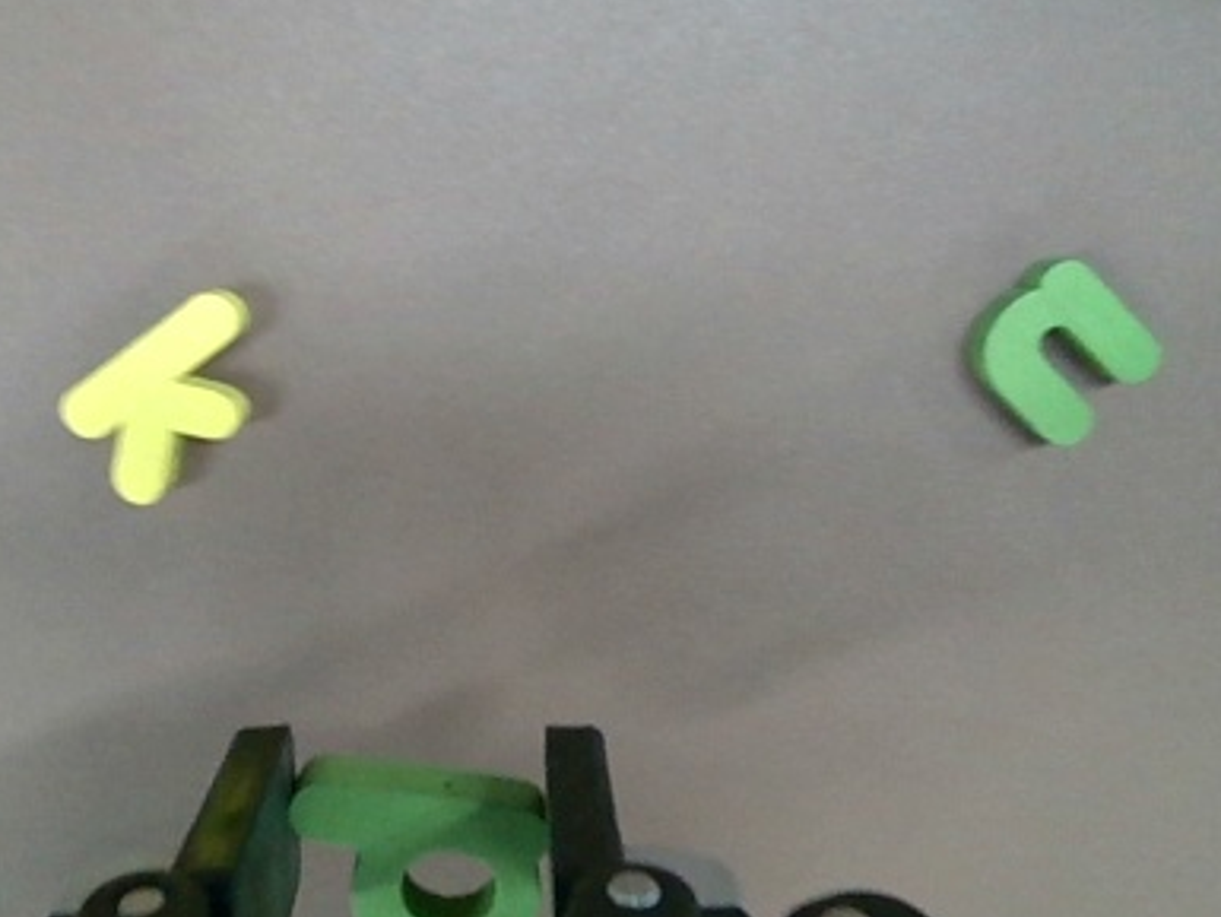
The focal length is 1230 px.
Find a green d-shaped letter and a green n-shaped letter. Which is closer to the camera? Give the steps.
Green d-shaped letter: at (382, 810), depth ~ 15.4 cm
Green n-shaped letter: at (1067, 303), depth ~ 19.2 cm
Comparison: 15.4 < 19.2
Closer to the camera: green d-shaped letter
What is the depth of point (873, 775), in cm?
21.0
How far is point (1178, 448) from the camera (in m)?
0.202
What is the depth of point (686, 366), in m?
0.201
